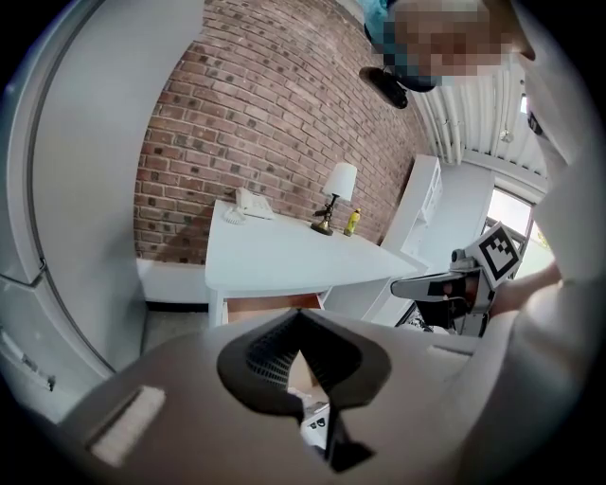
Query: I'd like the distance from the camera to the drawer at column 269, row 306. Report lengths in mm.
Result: 429 millimetres
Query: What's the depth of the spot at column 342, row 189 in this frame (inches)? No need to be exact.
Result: 26 inches
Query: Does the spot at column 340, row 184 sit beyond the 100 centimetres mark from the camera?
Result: no
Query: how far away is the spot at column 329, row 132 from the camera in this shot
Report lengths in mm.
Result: 772 millimetres
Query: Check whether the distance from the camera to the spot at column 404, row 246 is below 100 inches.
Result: yes
